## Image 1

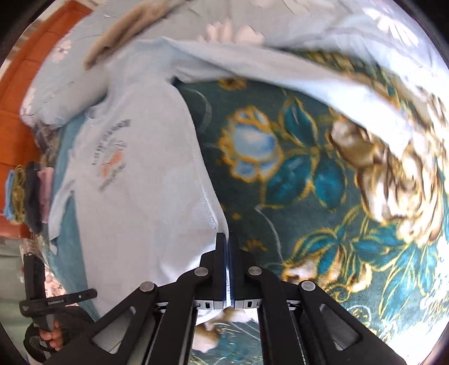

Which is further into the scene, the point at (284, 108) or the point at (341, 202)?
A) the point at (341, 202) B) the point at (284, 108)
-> B)
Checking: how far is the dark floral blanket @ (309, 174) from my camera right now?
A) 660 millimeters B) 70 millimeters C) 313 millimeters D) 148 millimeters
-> D)
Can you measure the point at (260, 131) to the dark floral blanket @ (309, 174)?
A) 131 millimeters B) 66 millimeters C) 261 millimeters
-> B)
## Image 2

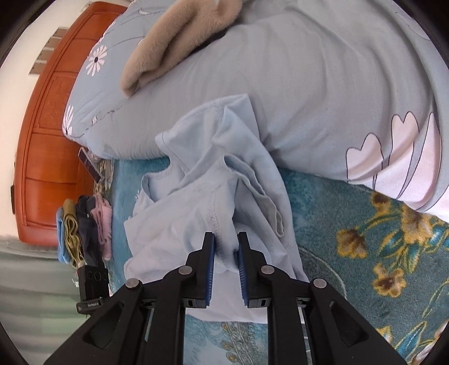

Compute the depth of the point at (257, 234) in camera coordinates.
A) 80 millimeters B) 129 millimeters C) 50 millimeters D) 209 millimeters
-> B)
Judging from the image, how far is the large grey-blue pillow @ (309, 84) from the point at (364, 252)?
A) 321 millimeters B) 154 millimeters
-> B)
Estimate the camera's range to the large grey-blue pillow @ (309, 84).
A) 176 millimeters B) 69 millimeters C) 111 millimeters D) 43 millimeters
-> C)
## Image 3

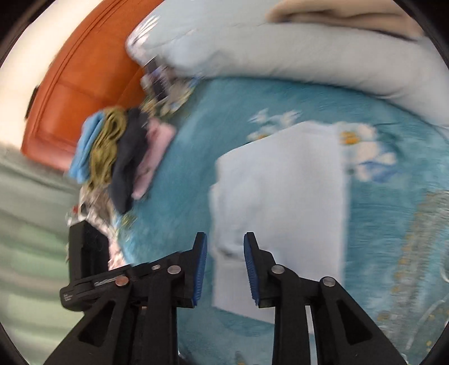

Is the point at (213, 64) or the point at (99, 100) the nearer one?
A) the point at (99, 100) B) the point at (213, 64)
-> B)
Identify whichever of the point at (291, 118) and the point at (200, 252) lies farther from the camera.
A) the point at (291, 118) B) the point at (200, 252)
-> A)
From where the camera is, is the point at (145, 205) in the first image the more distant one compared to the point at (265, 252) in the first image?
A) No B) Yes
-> B)
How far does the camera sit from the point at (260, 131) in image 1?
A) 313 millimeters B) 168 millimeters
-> B)
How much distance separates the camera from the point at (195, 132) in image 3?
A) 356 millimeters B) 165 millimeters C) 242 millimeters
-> A)
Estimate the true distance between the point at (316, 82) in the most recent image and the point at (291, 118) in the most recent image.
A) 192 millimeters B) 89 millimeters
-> B)
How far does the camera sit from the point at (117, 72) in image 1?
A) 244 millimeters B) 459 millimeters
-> A)
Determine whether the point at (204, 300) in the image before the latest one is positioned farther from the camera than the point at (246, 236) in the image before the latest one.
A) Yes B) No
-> B)
